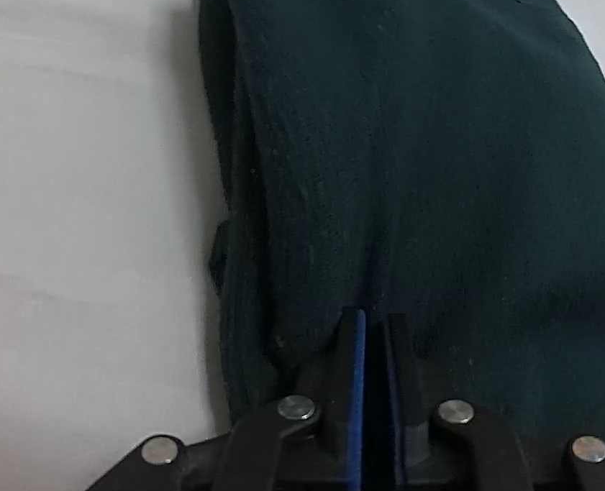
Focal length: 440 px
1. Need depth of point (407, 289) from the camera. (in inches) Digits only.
4.6
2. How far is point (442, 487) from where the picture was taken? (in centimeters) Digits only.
6.3
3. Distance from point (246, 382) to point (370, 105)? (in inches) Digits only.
3.1
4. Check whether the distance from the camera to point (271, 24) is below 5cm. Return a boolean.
False
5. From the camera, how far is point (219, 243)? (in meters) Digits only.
0.115
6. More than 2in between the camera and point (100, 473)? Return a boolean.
True
